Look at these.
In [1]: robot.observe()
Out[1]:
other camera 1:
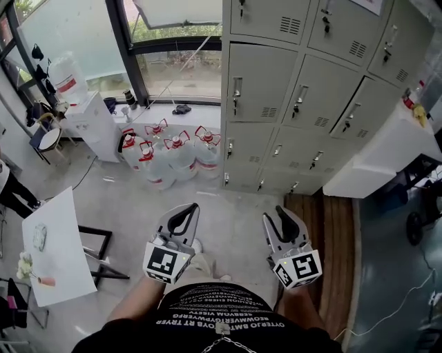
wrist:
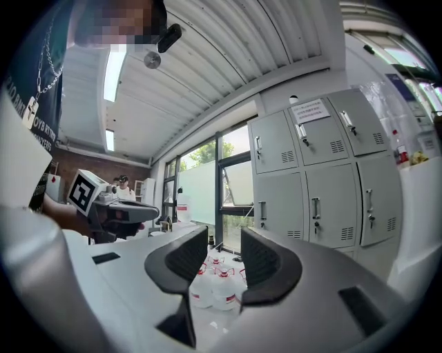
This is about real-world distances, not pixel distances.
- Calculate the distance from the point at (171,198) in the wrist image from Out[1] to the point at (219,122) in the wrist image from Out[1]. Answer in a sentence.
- My estimate is 2.67 meters.
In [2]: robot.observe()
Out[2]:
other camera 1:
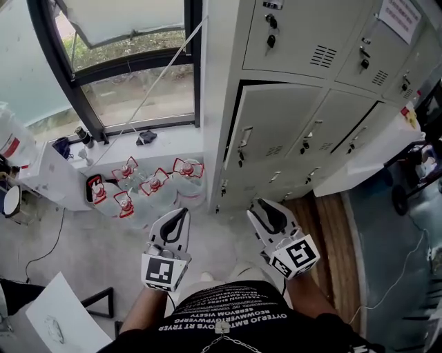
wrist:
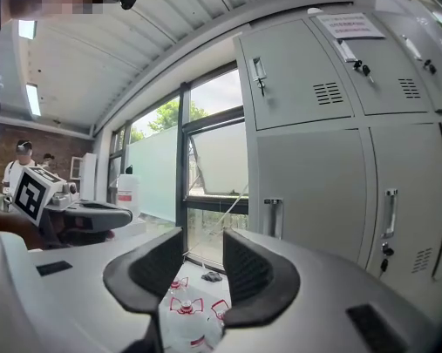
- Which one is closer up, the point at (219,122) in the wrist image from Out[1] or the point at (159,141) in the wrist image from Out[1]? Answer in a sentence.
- The point at (219,122) in the wrist image from Out[1] is nearer the lens.
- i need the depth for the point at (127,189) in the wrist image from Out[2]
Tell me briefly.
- 1.12 meters from the camera.
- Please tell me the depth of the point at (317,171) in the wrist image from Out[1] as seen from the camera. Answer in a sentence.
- I'd estimate 0.43 meters.
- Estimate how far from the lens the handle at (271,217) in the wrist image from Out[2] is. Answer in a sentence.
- I'd estimate 0.30 meters.
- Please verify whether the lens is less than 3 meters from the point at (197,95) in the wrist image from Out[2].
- yes
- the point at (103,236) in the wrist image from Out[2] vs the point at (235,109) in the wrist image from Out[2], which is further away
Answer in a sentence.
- The point at (235,109) in the wrist image from Out[2], it's more distant.
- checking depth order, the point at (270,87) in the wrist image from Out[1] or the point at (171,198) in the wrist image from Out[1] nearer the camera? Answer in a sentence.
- The point at (270,87) in the wrist image from Out[1] is the nearer one.
